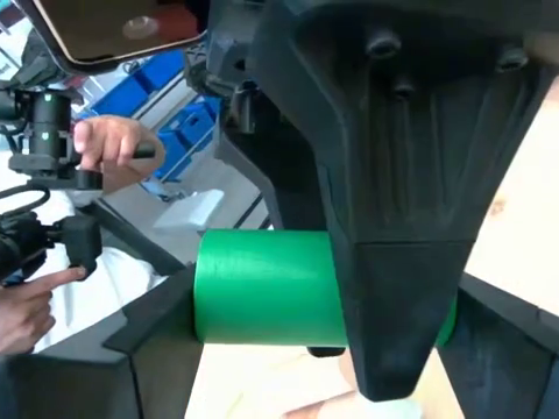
- nearer of the surface at (353, 107) and the surface at (242, 279): surface at (353, 107)
- lens-to-surface at (462, 70) distance (centimetres): 6.4
- camera range to the surface at (270, 336) (centimetres): 9.0
- the surface at (205, 264) camera distance (centimetres): 8.8
- estimated depth of the surface at (460, 291) (centimetres): 8.4
- the surface at (472, 299) observed depth (centimetres): 7.9
